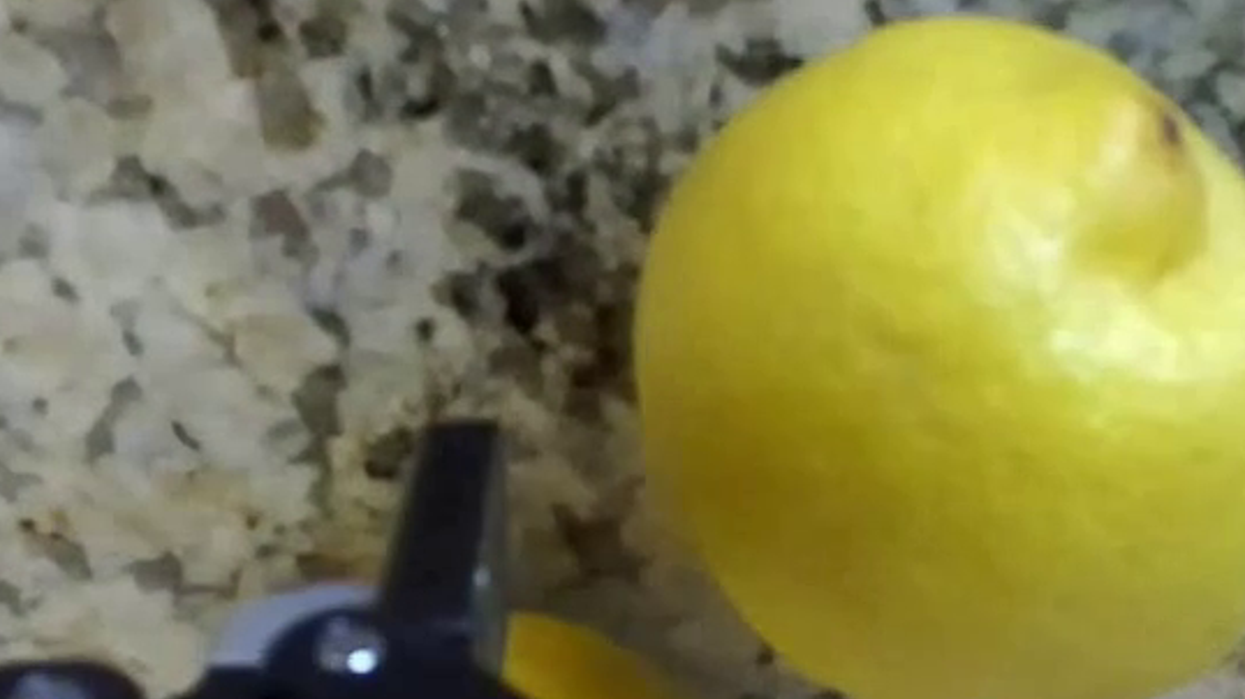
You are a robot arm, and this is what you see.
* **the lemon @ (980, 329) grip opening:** 6 centimeters
